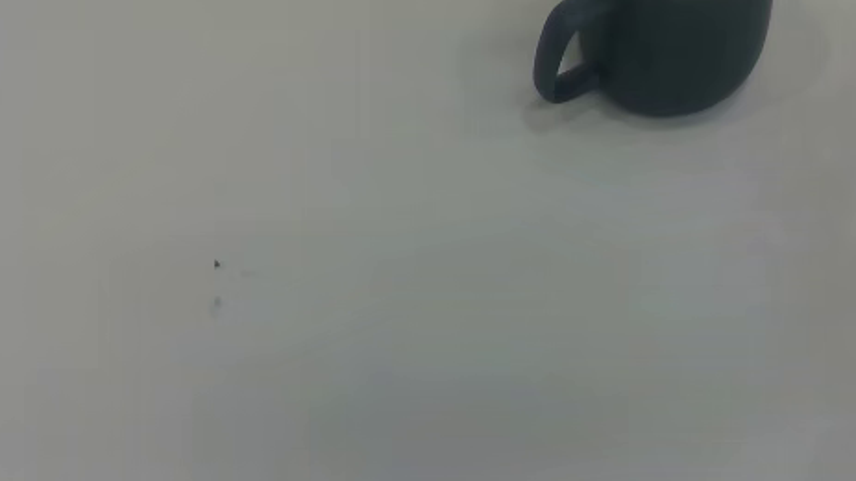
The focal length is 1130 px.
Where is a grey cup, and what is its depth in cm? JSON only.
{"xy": [675, 8], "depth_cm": 49.4}
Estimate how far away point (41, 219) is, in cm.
55.3
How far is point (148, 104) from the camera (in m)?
0.58
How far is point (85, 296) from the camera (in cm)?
53.4
